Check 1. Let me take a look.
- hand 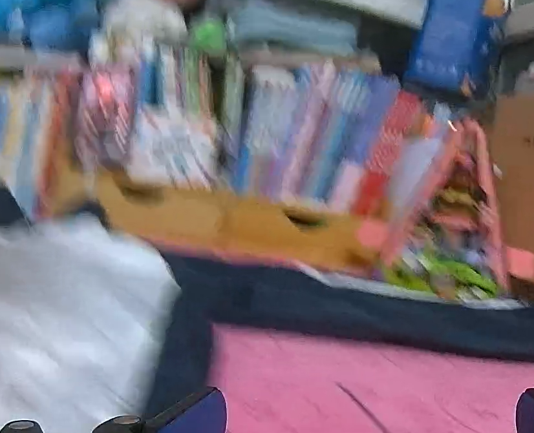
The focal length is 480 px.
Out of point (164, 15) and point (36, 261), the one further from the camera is point (164, 15).
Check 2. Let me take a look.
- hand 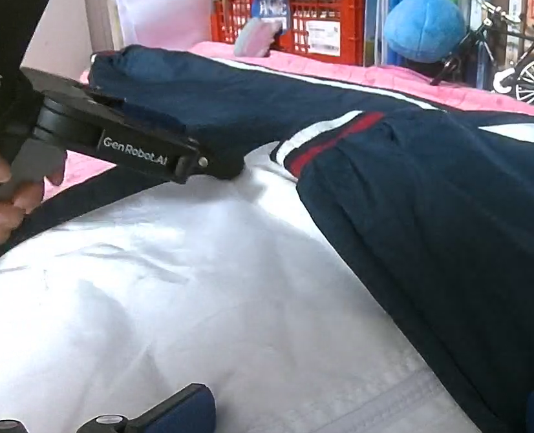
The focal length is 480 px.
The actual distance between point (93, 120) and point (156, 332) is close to 110 millimetres.
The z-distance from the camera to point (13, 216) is 245 millimetres.
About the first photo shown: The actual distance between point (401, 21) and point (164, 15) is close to 452 millimetres.
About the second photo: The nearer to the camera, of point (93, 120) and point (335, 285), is point (335, 285).
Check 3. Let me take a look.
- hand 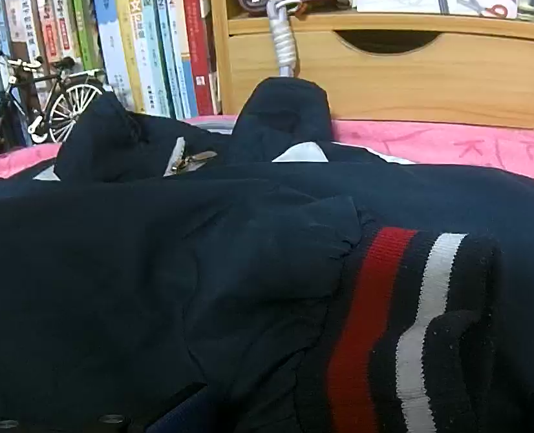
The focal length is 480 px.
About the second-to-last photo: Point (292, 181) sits 250 millimetres from the camera.
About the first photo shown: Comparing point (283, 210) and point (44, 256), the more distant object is point (283, 210).
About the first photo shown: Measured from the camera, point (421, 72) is 722 millimetres away.
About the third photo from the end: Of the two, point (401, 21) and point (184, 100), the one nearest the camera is point (184, 100).
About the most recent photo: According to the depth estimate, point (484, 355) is 109 millimetres from the camera.
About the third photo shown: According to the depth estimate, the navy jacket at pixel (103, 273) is 153 millimetres from the camera.
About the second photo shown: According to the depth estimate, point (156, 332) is 172 millimetres from the camera.
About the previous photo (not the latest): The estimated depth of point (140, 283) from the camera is 197 millimetres.
